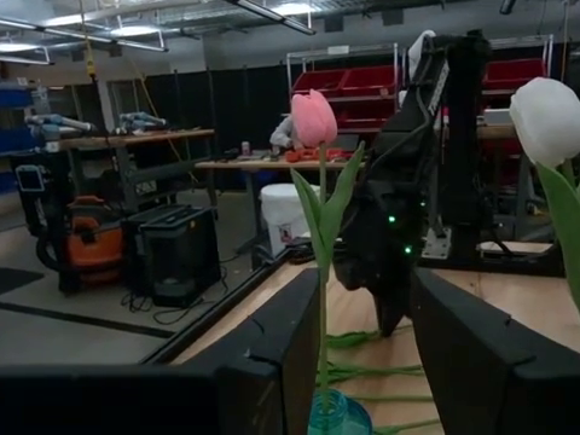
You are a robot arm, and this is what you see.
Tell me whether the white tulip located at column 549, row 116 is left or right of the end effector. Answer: I'd say right.
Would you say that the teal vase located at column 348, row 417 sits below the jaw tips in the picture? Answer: Yes.
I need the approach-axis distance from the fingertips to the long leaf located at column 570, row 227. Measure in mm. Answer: About 82 mm, forward only.
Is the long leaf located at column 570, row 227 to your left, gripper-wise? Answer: No
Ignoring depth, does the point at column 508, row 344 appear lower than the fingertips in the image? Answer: Yes.
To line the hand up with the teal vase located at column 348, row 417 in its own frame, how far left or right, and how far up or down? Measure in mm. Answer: Move 1 mm left and 191 mm down.
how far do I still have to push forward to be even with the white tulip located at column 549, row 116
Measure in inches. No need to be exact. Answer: That'd be 4 in.
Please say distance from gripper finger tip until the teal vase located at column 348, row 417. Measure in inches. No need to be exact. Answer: The gap is 9 in.
